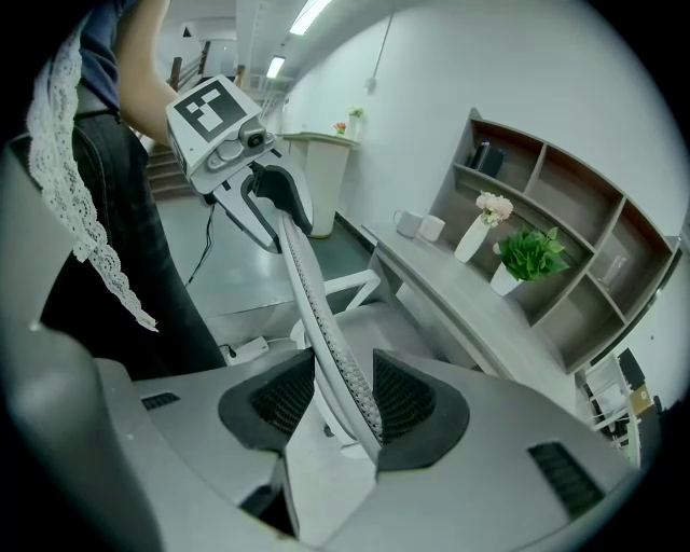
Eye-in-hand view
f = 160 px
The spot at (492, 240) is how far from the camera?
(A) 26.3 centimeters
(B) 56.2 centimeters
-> (B)
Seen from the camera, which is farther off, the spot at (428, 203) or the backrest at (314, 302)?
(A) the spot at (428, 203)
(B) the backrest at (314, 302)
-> (A)
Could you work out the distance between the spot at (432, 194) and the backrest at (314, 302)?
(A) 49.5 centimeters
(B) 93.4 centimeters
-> (B)
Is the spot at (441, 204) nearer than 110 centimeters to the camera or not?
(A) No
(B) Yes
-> (B)
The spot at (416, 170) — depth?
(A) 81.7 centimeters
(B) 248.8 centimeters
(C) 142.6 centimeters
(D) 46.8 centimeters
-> (A)
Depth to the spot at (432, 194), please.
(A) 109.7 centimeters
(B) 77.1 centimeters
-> (B)
